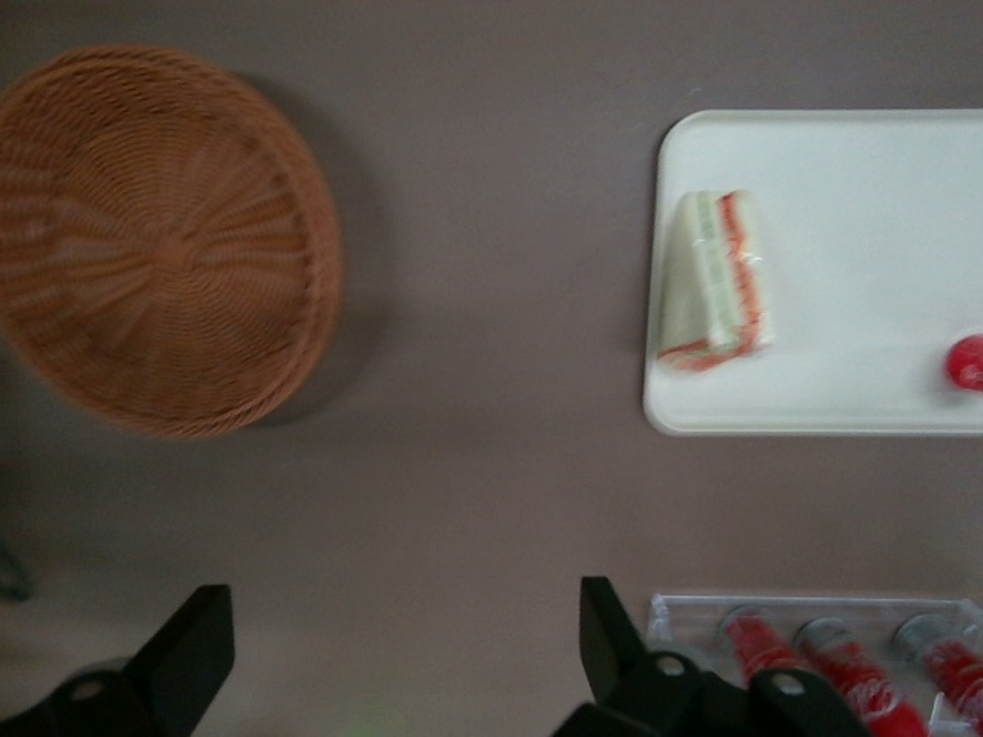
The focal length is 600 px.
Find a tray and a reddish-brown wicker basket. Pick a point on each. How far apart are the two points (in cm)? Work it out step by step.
Tray: at (860, 370), depth ≈ 51.7 cm
Reddish-brown wicker basket: at (162, 237), depth ≈ 49.7 cm
Gap in the image plane ≈ 60.9 cm
Depth gap = 51.7 - 49.7 = 2.0 cm
Distance = sqrt(gap in the image plane^2 + depth gap^2) = sqrt(60.9^2 + 2.0^2) = 60.9 cm
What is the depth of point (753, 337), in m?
0.428
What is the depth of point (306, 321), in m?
0.483
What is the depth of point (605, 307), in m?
0.512
